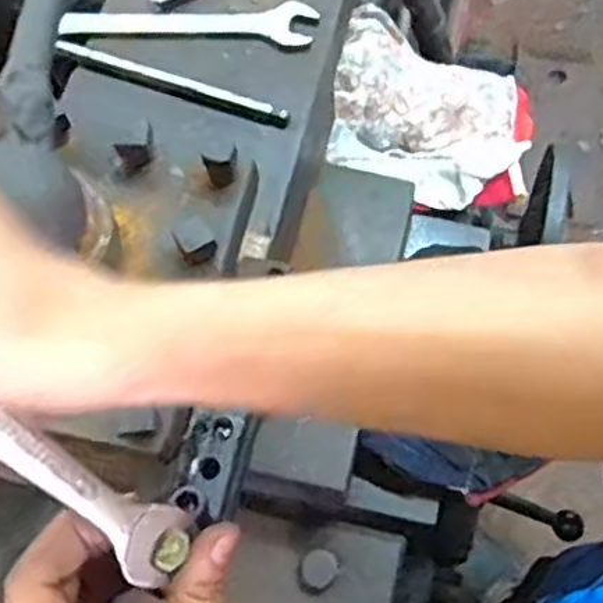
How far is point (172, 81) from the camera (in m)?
0.500
